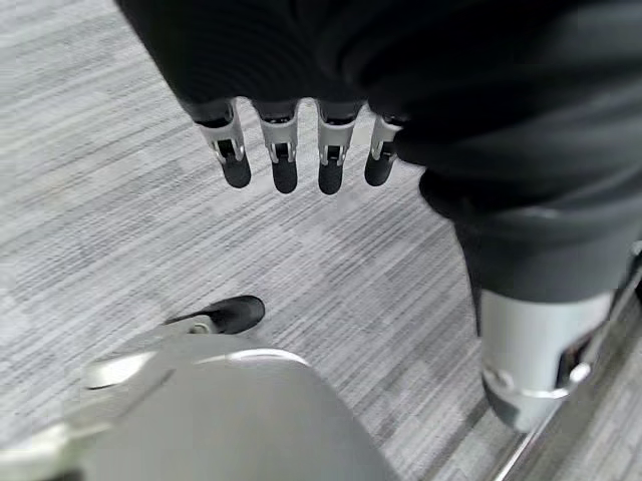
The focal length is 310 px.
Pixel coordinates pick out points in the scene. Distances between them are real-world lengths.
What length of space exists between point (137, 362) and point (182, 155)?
501 mm

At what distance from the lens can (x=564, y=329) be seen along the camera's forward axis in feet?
0.22

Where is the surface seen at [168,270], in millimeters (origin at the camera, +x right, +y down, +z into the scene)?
(-292, 22, 574)

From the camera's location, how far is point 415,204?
0.78 m

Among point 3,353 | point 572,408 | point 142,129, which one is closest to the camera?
point 3,353

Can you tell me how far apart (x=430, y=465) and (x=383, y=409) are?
16.7cm

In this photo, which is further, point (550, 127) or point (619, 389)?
point (619, 389)

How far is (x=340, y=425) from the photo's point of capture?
154 millimetres

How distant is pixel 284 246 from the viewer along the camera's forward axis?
65.3 centimetres

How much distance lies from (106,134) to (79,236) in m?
0.20

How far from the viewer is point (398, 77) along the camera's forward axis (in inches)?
2.24

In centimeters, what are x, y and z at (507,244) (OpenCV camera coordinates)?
(3.6, -0.3, 6.4)

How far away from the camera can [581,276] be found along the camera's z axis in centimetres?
6.1

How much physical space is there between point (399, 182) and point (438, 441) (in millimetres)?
605

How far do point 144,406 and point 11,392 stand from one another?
533 millimetres

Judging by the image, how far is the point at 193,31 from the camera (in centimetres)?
6.6

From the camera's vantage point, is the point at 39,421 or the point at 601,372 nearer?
the point at 39,421

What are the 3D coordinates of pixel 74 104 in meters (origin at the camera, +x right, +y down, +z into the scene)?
(-0.460, -0.279, 0.569)

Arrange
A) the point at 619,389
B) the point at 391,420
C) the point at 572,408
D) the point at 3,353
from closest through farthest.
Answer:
the point at 3,353
the point at 391,420
the point at 572,408
the point at 619,389

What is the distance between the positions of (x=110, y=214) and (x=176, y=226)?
106 mm

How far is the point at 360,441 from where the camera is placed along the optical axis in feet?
0.50

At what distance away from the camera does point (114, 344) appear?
0.53 meters

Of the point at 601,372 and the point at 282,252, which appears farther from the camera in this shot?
the point at 601,372
